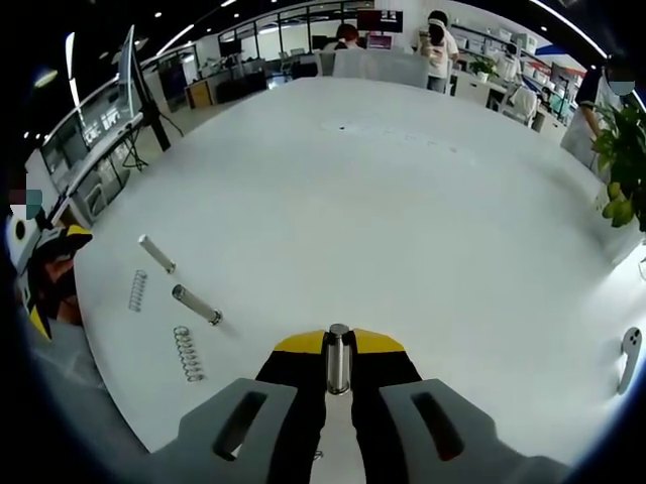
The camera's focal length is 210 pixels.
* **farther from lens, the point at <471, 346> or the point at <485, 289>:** The point at <485, 289>.
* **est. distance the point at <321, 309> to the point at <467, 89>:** 277.1 cm.
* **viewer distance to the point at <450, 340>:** 14.2 cm.
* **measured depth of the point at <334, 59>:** 80.1 cm.
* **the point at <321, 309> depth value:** 17.1 cm.
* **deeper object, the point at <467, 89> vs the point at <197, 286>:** The point at <467, 89>.
